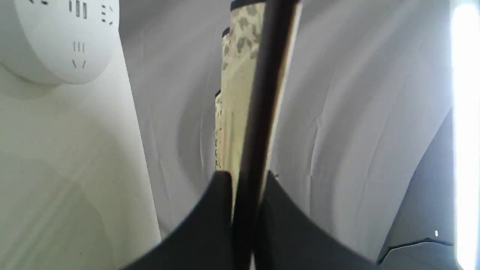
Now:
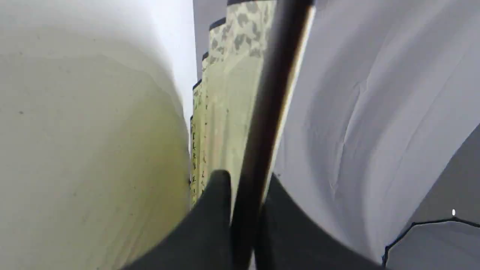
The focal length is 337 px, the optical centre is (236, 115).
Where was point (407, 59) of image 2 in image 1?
[355, 95]
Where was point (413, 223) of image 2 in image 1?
[389, 247]
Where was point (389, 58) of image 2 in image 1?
[339, 94]
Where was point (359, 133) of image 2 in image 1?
[322, 164]
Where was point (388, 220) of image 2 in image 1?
[363, 246]
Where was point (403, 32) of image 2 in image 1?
[348, 71]
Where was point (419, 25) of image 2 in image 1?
[361, 65]
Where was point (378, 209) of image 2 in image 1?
[352, 235]
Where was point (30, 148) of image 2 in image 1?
out of view
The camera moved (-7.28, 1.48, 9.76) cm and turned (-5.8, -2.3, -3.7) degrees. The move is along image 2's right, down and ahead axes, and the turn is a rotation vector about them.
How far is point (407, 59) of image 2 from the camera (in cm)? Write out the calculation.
Match in image 1: (355, 95)
Lens distortion: small
Corrected for the turn = (355, 95) rotated by (5.8, 2.3, 3.7) degrees = (374, 68)
Disparity in x = 374 − 407 = -33 px
Pixels from centre = 374 − 236 = 138 px
Depth = (focal length × move right − pixels from centre × move ahead) / disparity = (337 × (-7.28) − 138 × 9.76) / (-33) = (-2453.36 − 1346.88) / (-33) = -3800.24 / (-33) = 115.2 cm
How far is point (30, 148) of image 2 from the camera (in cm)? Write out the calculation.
Match in image 1: out of view, so can't triangulate
Depth by eye ≈ 15.1 cm
